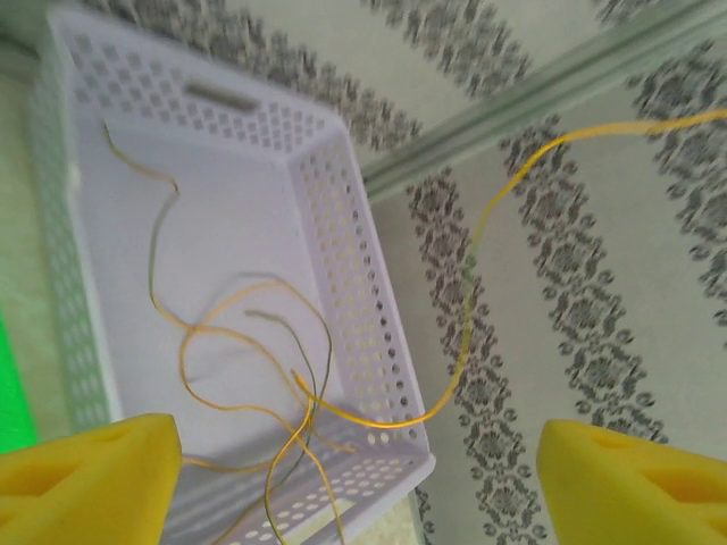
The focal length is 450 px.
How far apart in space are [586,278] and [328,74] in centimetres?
32.3

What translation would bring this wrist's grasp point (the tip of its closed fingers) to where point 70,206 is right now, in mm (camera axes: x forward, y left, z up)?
(120, 138, 68)

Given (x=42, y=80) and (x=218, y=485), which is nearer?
(x=42, y=80)

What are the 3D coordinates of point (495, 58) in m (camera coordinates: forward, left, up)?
(0.434, -0.137, 0.213)

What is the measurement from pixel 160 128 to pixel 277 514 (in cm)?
30.6

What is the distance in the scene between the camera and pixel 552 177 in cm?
47.7

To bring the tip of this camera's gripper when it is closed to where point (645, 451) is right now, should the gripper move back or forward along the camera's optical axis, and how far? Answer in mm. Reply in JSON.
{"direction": "back", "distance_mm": 19}

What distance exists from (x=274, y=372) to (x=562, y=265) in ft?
1.025

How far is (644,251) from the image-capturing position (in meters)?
0.420

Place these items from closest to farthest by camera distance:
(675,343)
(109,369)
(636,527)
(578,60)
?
(636,527), (109,369), (675,343), (578,60)

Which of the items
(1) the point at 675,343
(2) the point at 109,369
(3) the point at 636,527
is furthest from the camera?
(1) the point at 675,343

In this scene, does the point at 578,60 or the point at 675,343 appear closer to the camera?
the point at 675,343

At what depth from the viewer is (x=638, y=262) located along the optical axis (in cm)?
42.2

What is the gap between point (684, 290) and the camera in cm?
39.9

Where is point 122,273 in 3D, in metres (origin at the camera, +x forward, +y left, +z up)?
(0.302, 0.159, 0.002)

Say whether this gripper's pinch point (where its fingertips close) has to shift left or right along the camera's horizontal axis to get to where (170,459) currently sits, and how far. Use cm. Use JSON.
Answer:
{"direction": "left", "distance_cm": 3.9}

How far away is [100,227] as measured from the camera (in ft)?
0.980

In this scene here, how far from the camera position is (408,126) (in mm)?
524

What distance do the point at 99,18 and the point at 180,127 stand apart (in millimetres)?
107

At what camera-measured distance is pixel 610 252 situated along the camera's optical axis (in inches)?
17.25

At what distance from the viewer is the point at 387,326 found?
1.320 feet

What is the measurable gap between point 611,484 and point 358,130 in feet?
1.591

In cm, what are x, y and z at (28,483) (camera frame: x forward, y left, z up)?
(7.2, 5.3, -3.4)

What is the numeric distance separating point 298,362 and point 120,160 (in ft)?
0.710

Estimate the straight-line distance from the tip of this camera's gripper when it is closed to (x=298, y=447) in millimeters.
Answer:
306

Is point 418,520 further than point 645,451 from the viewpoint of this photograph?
Yes

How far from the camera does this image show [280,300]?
1.340ft
